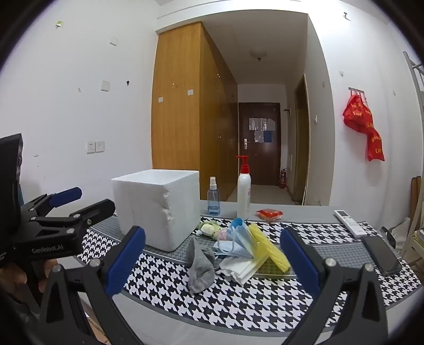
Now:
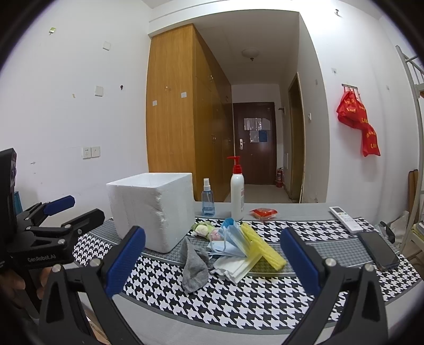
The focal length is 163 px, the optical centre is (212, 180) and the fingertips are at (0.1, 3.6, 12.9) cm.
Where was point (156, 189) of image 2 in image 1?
[163, 186]
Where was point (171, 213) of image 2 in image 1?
[178, 211]
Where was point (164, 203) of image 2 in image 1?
[171, 201]
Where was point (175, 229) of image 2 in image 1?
[181, 227]
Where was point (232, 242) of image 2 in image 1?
[240, 243]
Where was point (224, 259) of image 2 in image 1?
[230, 260]
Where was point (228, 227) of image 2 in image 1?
[236, 227]
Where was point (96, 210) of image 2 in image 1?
[106, 200]
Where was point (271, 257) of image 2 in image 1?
[278, 259]
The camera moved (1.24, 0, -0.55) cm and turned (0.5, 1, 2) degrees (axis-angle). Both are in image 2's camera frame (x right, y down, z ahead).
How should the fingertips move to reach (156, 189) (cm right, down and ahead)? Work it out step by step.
In image 1: (163, 186)
Lens distortion: small
Corrected for the turn = (163, 186) rotated by (-0.5, -1, -2) degrees = (160, 189)
Disparity in x = 160 - 156 = 4 px, too small to triangulate
Depth by eye ≈ 30.7 cm
Right of the camera ≈ -11.0 cm
Down from the camera ≈ 1.8 cm
From the fingertips = (right, down, depth) - fingertips = (-11.0, 1.8, 30.7) - (0.1, 3.6, 12.9) = (-11.1, -1.8, 17.8) cm
Between the fingers? no
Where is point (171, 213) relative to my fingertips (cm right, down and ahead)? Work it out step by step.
In image 1: (178, 211)
Lens distortion: small
Corrected for the turn = (178, 211) rotated by (-0.5, -1, -2) degrees = (176, 214)
Disparity in x = 176 - 171 = 5 px, too small to triangulate
Depth by eye ≈ 35.7 cm
Right of the camera ≈ -9.2 cm
Down from the camera ≈ 7.5 cm
From the fingertips = (right, down, depth) - fingertips = (-9.2, 7.5, 35.7) - (0.1, 3.6, 12.9) = (-9.3, 3.9, 22.8) cm
Between the fingers? no
